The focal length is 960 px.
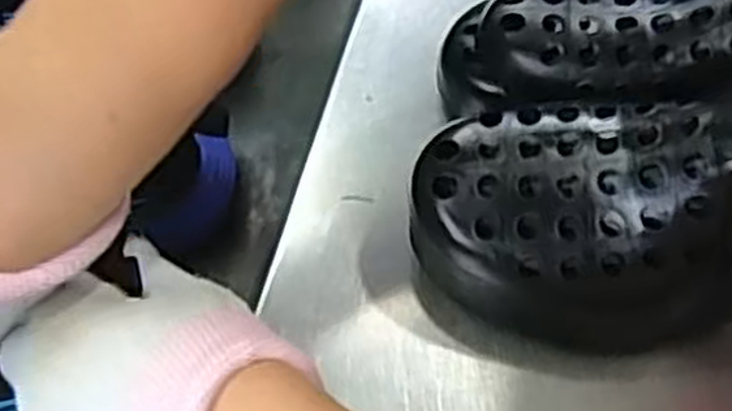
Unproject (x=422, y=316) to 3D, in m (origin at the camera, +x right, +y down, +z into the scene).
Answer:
(0.023, 0.045, 0.391)

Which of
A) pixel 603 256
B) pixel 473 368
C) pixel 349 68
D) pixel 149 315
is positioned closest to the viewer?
pixel 149 315

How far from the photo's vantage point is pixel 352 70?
42.9cm

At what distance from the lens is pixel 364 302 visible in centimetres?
39.2

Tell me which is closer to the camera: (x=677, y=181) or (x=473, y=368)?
(x=677, y=181)

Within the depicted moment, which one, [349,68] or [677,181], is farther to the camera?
[349,68]

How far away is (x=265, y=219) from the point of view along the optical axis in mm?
439

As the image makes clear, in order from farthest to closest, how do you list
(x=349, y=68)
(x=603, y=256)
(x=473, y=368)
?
(x=349, y=68), (x=473, y=368), (x=603, y=256)

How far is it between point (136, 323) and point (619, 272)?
0.536ft

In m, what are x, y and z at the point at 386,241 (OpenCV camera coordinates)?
(0.009, 0.015, 0.402)

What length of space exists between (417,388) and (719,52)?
17.6cm

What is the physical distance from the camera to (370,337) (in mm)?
389

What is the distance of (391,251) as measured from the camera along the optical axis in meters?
0.401

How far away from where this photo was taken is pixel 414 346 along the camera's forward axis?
38.8 cm

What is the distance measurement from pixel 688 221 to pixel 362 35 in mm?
180

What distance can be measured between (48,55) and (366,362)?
19.0 centimetres

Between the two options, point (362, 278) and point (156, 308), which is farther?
point (362, 278)

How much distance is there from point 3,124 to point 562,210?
7.22 inches

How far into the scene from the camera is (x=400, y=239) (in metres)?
0.403

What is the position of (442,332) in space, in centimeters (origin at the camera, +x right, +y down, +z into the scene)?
(3.1, 5.1, 38.8)

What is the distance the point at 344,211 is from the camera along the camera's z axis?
40.5 centimetres

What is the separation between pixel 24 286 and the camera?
278 millimetres

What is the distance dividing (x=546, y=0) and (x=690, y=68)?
6.2cm
